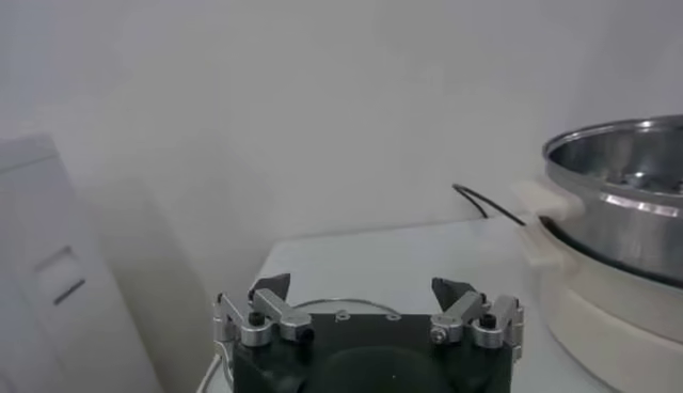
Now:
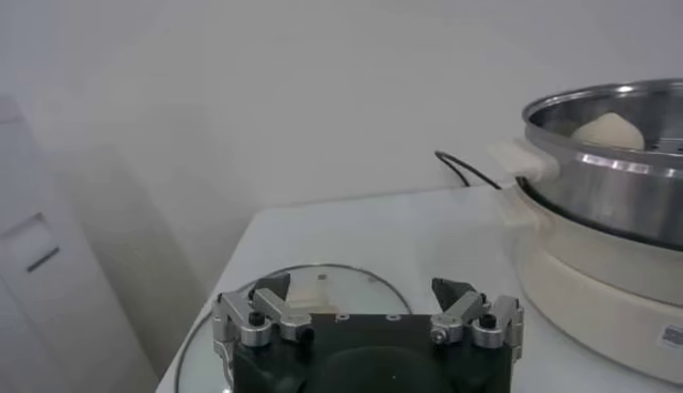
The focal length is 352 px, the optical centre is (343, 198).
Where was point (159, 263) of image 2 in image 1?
[177, 293]
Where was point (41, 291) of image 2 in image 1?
[65, 322]
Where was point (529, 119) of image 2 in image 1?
[550, 156]
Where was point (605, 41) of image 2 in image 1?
[621, 75]
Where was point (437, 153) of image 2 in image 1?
[454, 186]
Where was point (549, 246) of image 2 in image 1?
[574, 285]
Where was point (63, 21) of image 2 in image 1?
[100, 65]
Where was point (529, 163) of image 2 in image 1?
[553, 203]
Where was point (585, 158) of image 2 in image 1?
[609, 199]
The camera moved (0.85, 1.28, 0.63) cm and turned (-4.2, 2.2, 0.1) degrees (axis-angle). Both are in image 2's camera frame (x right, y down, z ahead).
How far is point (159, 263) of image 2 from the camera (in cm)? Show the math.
Match in image 1: (177, 293)
Lens distortion: small
With the camera's turn undone = (177, 293) rotated by (4.2, -2.2, -0.1) degrees = (163, 268)
Parallax in y = 268 - 263 = 5 px, too small to triangulate
Estimated depth ≈ 83.5 cm
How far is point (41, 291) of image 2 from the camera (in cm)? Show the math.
Match in image 1: (65, 322)
Lens distortion: small
With the camera's turn undone = (65, 322) rotated by (4.2, -2.2, -0.1) degrees = (49, 298)
Parallax in x = 49 - 41 = 8 px, too small to triangulate
Estimated depth ≈ 56.3 cm
